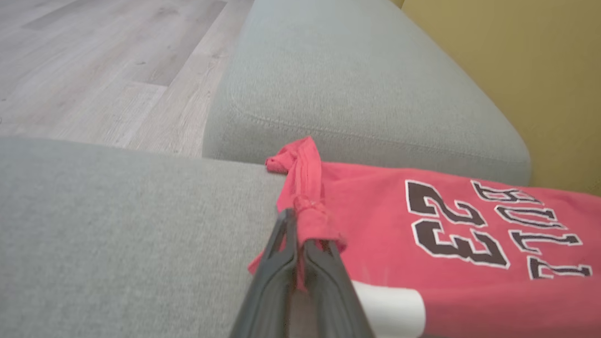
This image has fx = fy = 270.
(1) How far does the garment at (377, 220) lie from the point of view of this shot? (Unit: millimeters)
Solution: 215 millimeters
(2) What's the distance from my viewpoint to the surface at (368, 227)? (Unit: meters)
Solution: 0.207 meters
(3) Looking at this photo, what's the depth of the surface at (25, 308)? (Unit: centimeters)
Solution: 12.8 centimeters
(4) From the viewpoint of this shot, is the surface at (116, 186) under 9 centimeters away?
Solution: no
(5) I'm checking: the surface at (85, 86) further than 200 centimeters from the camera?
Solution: no
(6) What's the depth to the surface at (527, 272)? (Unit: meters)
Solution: 0.182 meters
